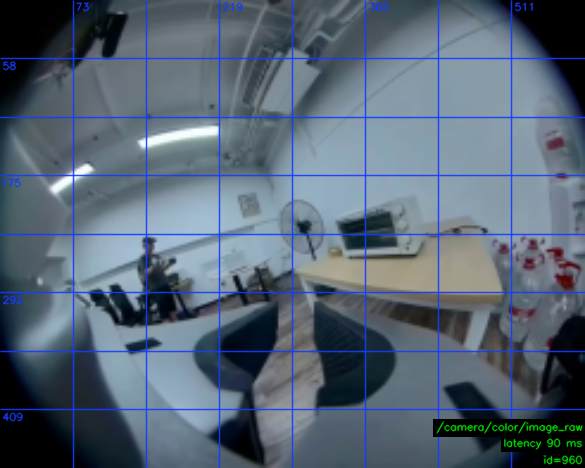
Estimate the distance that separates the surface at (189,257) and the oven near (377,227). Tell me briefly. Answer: Estimated: 3.22 metres.
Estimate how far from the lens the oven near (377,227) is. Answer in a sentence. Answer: That's 0.62 metres.
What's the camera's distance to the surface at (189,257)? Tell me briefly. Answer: Depth: 2.45 metres.
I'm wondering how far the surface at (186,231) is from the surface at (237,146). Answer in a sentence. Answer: I'd say 2.13 metres.
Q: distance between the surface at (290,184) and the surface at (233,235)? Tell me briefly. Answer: 1.66 metres
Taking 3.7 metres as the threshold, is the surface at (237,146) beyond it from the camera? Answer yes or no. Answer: no
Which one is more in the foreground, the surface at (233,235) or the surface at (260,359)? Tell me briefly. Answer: Going with the surface at (260,359).
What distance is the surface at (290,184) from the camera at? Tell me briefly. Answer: Estimated at 2.69 metres.
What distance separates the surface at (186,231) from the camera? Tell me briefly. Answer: Roughly 2.44 metres.
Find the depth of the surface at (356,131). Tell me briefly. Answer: 1.28 metres, roughly.
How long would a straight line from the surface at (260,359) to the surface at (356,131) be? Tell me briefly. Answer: approx 1.91 metres
